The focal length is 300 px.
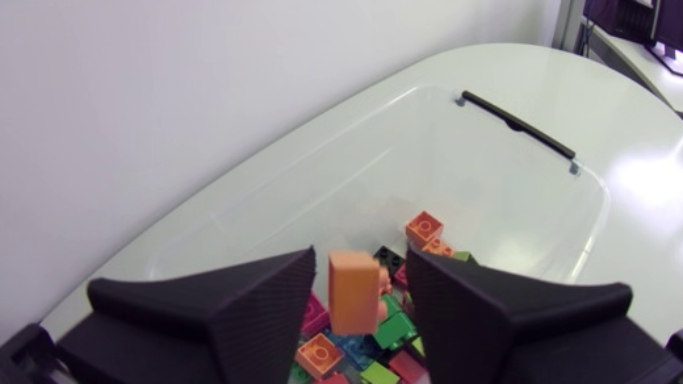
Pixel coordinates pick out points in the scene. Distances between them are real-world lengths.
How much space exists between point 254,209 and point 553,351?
189mm

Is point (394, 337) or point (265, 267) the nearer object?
point (265, 267)

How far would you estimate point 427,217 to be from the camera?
0.34 m

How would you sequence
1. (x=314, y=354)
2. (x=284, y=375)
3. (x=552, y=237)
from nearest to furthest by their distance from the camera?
(x=284, y=375)
(x=552, y=237)
(x=314, y=354)

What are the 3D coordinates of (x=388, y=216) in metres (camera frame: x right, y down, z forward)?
(0.048, 0.025, 0.307)

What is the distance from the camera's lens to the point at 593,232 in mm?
129

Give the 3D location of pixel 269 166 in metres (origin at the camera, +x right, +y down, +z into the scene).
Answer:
(-0.113, -0.040, 0.460)

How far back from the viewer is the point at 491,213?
0.849ft

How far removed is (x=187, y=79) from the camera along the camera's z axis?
346mm

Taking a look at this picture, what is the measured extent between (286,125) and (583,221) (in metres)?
0.46

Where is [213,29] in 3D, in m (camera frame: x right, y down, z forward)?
(-0.174, -0.212, 0.327)

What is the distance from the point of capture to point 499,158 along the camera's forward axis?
0.715 ft

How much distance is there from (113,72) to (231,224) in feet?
0.92

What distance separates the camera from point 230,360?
45mm

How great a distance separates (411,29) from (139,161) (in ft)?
1.86

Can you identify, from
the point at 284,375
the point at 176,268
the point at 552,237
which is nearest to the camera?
the point at 284,375

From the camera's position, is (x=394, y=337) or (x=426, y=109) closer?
(x=394, y=337)

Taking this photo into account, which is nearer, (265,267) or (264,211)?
(265,267)

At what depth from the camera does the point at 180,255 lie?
6.86 inches

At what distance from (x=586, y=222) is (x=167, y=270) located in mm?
283

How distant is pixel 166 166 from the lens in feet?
1.30

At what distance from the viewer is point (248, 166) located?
0.47m
